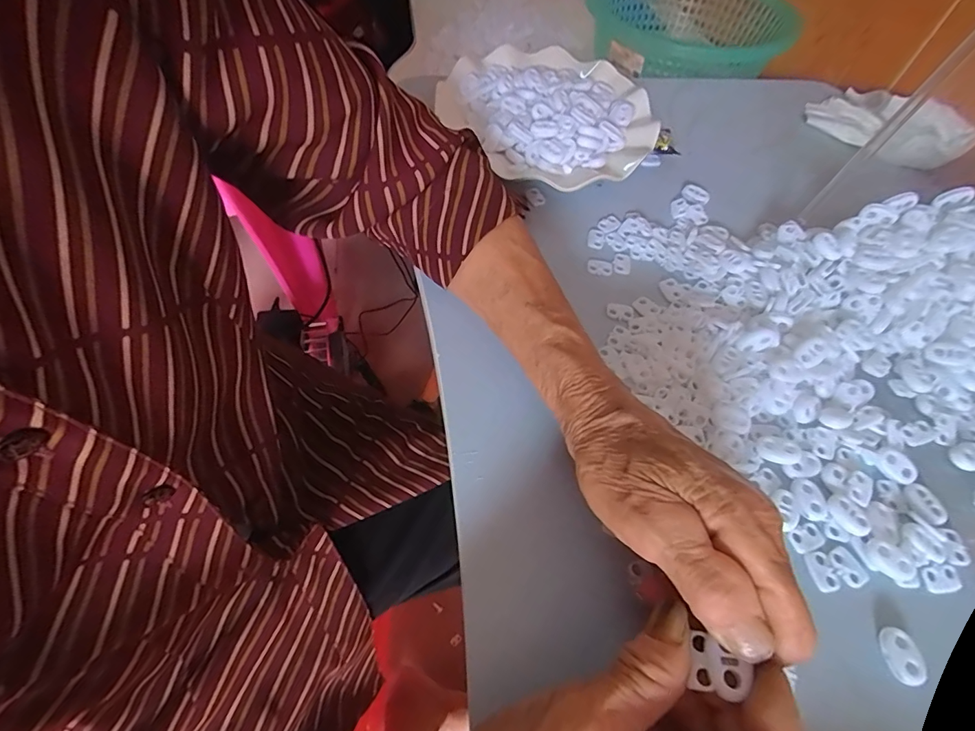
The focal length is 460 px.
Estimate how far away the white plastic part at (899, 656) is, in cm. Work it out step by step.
Opposite edges: (886, 626), (918, 686)
Actual size: about 3.1 cm
Size in pixels = sqrt((918 - 886)^2 + (686 - 626)^2) = 68 px
Depth = focal length * actual size / size in pixels = 460 * 3.1 / 68 = 21.0 cm
